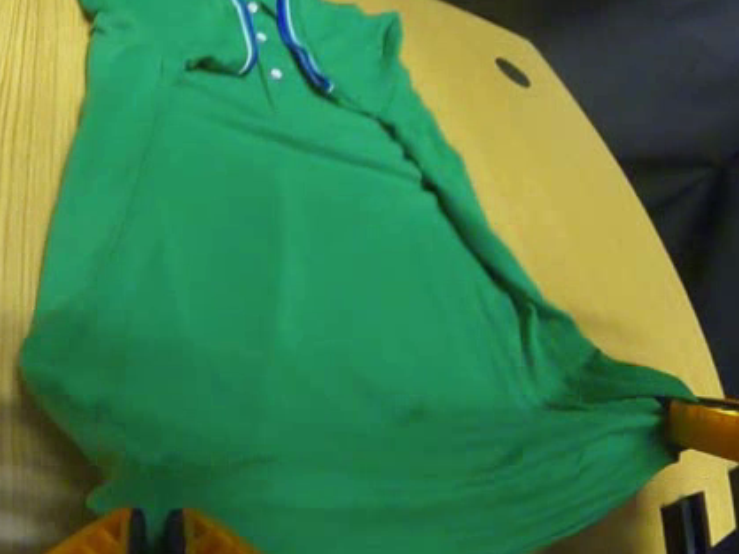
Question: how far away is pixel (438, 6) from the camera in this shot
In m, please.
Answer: Its depth is about 0.571 meters.

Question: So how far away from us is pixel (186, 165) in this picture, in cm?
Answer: That's 24.9 centimeters.

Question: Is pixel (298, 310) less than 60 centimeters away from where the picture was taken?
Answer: Yes

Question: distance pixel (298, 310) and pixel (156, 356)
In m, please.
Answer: Somewhere around 0.069 meters.

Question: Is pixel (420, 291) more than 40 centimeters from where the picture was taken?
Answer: No

